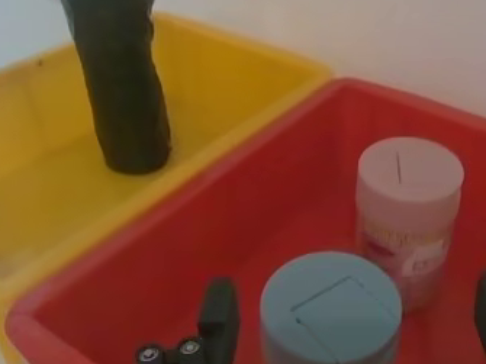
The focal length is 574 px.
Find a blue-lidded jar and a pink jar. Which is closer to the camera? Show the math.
Blue-lidded jar: pixel (330, 326), depth: about 17.8 cm
Pink jar: pixel (409, 209), depth: about 22.7 cm
Comparison: 17.8 < 22.7
Closer to the camera: blue-lidded jar
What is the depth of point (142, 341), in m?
0.26
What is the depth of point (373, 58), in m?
0.39
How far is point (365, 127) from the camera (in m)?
0.33
